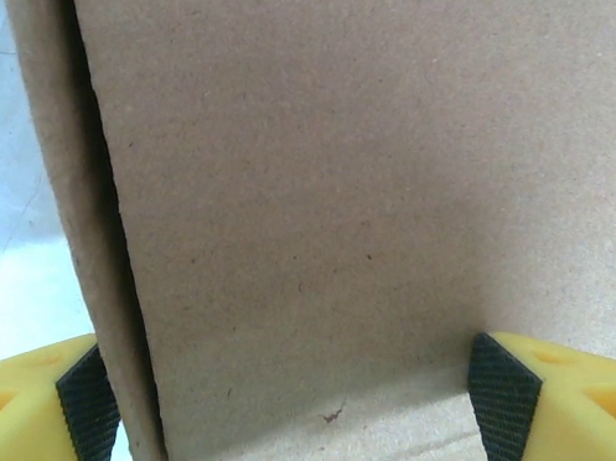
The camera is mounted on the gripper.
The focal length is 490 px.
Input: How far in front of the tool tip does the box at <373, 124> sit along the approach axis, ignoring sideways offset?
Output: 0.6 centimeters
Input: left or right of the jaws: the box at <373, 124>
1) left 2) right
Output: 2)
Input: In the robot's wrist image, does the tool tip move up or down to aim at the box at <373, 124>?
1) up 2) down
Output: 1)
